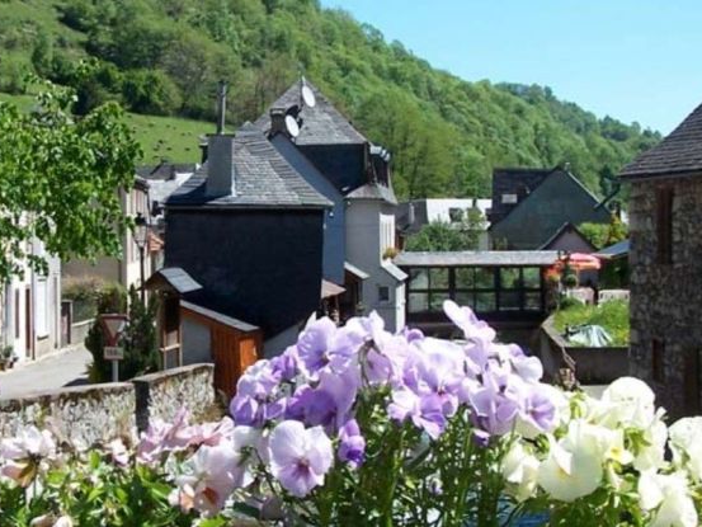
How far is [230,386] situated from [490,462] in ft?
76.9

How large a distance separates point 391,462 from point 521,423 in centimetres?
28

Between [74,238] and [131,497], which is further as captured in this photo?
[74,238]

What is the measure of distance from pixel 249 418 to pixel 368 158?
44.8m

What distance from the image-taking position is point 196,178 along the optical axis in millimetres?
31982

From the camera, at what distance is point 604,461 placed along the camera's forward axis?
293 cm

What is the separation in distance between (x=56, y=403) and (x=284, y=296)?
1790cm

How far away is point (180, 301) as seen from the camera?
88.7 feet

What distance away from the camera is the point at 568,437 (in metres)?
2.94

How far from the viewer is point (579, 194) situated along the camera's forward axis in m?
70.4

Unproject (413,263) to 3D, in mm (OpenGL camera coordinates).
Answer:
(2003, 0, -46908)

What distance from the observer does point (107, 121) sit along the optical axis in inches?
665

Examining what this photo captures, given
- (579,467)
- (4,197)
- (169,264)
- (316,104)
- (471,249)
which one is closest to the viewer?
(579,467)

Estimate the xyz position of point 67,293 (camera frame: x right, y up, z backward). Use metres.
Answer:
(-8.85, -0.95, -46.35)

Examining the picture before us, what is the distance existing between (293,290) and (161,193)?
3284 cm

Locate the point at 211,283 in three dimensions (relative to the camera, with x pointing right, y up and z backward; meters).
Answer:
(-2.96, -0.43, -31.22)

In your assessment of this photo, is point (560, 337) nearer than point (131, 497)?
No

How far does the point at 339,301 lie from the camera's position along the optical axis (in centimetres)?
4052

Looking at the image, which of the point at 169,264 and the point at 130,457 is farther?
the point at 169,264

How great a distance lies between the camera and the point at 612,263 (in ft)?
159

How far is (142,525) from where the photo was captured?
10.7ft

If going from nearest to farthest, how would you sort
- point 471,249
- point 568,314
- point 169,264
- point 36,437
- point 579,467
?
point 579,467
point 36,437
point 169,264
point 568,314
point 471,249

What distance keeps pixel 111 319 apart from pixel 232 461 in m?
17.6
